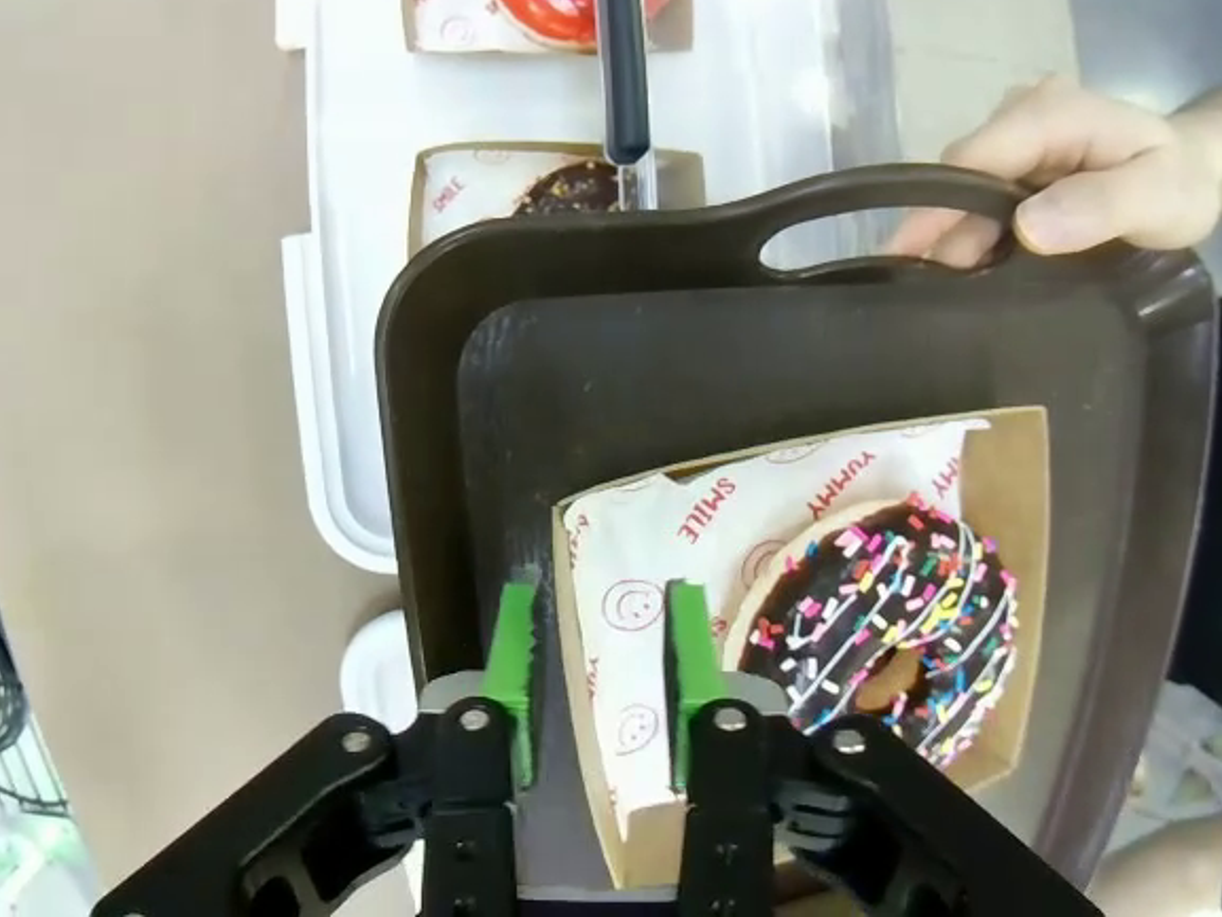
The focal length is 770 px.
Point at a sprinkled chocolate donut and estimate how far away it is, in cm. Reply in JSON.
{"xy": [583, 185], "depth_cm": 37.0}
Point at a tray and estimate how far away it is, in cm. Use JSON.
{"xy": [560, 356], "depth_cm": 20.3}
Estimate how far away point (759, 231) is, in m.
0.185
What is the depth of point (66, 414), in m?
0.384
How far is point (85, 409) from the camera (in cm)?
38.5
